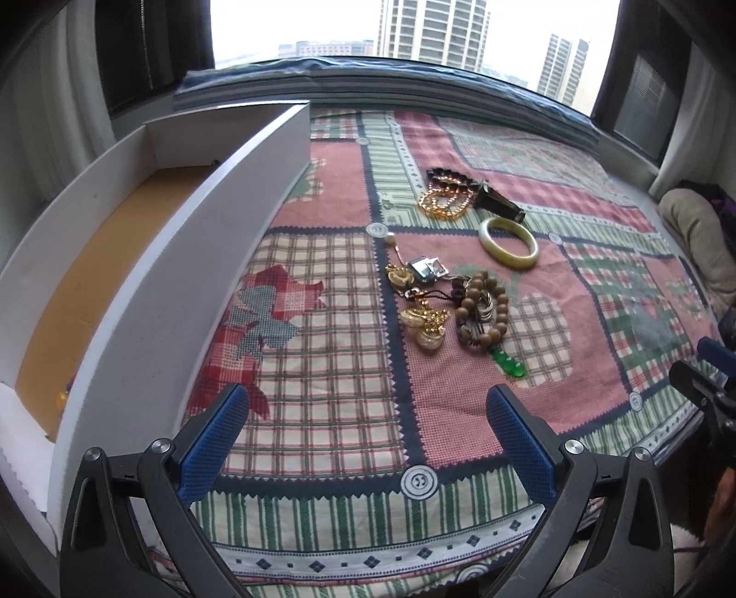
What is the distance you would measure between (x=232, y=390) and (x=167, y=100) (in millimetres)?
776

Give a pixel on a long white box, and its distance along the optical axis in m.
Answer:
(183,275), 0.156 m

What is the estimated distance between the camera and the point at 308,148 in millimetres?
354

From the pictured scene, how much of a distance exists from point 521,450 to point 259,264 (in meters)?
0.245

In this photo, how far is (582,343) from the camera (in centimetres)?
22.1

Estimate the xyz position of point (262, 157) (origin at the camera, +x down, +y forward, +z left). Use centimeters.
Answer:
(-13.9, 22.9, 9.7)

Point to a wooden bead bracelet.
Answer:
(483, 308)

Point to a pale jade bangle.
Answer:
(508,243)

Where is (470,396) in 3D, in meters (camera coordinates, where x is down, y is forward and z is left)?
(0.068, 0.192, -0.077)

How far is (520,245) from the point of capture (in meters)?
0.300

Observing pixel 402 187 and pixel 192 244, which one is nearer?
pixel 192 244

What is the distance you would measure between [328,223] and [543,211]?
0.318 metres

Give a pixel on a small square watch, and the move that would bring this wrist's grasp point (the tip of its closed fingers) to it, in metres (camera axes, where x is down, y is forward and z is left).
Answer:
(425,269), offset (-0.067, 0.125, -0.055)

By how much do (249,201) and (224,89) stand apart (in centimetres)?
50.7

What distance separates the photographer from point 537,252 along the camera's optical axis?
0.919 ft

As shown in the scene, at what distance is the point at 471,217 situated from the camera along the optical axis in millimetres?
322

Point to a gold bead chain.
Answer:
(444, 202)

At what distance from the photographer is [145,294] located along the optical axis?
0.120 m

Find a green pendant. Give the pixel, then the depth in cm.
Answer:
(511, 365), 20.8 cm

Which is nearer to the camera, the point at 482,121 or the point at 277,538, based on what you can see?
the point at 277,538

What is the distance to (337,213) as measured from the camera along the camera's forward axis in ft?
1.000

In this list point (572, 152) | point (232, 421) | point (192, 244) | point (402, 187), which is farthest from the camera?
point (572, 152)

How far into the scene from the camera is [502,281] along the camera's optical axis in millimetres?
262
